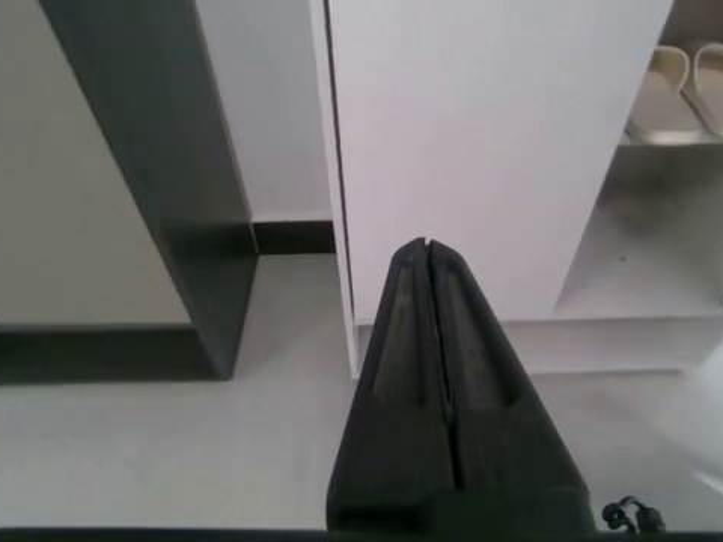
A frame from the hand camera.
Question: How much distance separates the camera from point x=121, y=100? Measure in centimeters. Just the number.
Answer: 49.3

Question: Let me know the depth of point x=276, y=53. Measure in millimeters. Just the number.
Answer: 712

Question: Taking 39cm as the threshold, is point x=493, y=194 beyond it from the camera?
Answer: Yes

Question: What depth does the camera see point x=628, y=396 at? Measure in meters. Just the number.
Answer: 0.731

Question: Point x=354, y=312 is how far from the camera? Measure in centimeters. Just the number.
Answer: 67.2

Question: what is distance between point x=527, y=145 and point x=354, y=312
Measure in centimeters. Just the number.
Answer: 31.5

